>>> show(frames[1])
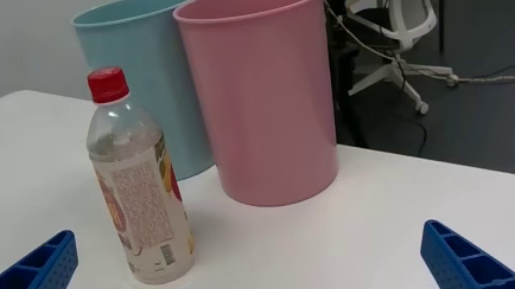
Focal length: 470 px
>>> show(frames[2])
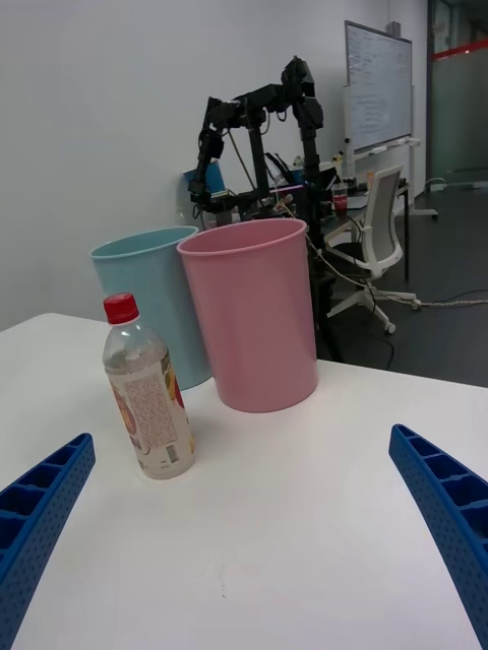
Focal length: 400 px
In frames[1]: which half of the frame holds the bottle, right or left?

left

